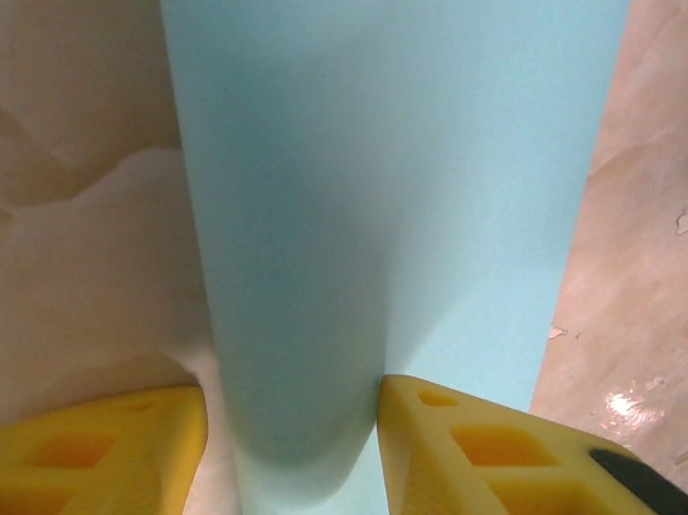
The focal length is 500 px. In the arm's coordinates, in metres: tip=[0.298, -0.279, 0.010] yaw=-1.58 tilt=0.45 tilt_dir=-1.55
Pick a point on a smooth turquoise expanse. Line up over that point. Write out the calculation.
Smooth turquoise expanse: at (392, 74)
Going straight down, the gripper lands at: (283, 397)
Offset right in the image ~ 0.017 m
Offset up in the image ~ 0.058 m
Image right, in the arm's axes = (cos(yaw), sin(yaw)) = (cos(-1.58), sin(-1.58)) = (-0.009, -1.000)
Image up, in the arm's axes = (-sin(yaw), cos(yaw)) = (1.000, -0.009)
Move = offset right * image right + offset up * image up = 0.017 * (-0.009, -1.000) + 0.058 * (1.000, -0.009) = (0.058, -0.018) m
New position = tip + move = (0.298, -0.279) + (0.058, -0.018) = (0.356, -0.297) m
Length of the move = sqrt(0.058**2 + (-0.018)**2) = 0.061 m
Lined up to begin with (within 0.02 m)? 0.061 >= 0.02, so no
